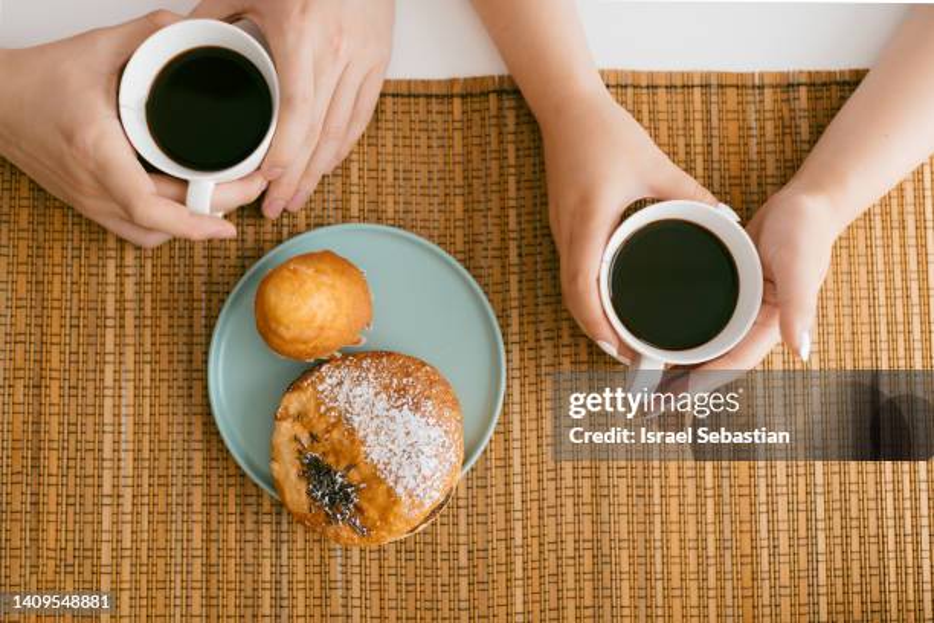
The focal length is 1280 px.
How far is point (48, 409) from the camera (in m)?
0.879
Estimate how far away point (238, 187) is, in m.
0.800
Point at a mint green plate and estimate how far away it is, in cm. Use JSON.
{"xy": [400, 326], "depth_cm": 86.7}
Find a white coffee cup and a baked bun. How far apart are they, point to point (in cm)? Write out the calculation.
White coffee cup: pixel (150, 72), depth ≈ 80.4 cm
Baked bun: pixel (368, 446), depth ≈ 81.2 cm
Gap across the image ≈ 27.2 cm
Depth gap = 81.2 - 80.4 = 0.8 cm
Distance = sqrt(gap across the image^2 + depth gap^2) = sqrt(27.2^2 + 0.8^2) = 27.2 cm
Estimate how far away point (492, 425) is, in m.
0.852
